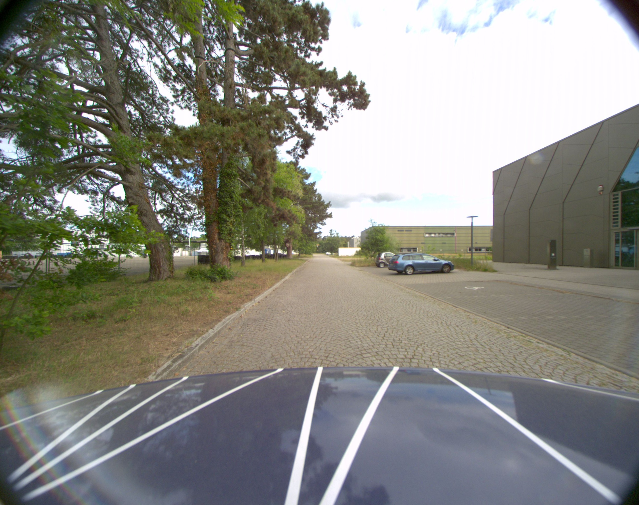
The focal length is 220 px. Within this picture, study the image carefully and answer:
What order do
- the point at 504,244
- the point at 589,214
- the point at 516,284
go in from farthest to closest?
the point at 504,244 > the point at 589,214 > the point at 516,284

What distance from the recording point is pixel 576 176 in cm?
1659

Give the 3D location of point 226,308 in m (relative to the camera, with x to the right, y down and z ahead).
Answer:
(-2.56, 1.43, 6.07)

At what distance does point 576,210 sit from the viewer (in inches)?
652

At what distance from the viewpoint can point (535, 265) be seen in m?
19.7

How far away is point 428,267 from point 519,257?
13.0 meters

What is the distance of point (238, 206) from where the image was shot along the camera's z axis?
10157mm

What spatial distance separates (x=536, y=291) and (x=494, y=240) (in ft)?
60.2

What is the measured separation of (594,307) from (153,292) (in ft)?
44.0

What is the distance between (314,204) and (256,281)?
21.8m

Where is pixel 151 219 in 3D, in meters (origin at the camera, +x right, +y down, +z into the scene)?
(-6.59, -1.39, 8.74)

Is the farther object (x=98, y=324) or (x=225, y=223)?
(x=225, y=223)

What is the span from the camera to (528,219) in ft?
66.8

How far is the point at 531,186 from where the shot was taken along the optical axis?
20.1 metres

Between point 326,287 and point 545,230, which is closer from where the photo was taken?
point 326,287

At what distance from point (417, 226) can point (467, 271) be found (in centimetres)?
6568

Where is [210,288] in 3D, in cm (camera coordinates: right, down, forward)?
(-405, 121, 822)

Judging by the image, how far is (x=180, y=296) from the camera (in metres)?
6.56

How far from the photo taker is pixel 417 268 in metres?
15.3

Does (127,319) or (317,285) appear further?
(317,285)

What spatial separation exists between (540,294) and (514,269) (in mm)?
10660

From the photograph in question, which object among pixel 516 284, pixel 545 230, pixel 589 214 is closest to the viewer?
pixel 516 284

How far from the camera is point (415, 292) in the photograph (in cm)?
990
